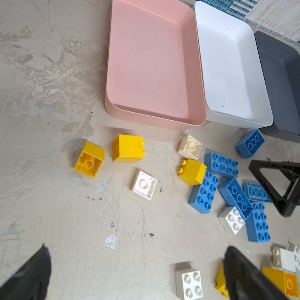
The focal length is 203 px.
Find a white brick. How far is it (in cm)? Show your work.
Location: (188, 285)
Opposite edges: (176, 286), (201, 283)
Apparent size = sqrt((201 - 176)^2 + (286 - 283)^2) = 25 px
Physical size ≈ 3.7 cm
Distance = focal length * physical size / apparent size = 203 * 3.7 / 25 = 30.0 cm
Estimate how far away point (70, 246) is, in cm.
26.1
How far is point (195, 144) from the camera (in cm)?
37.2
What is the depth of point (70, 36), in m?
0.35
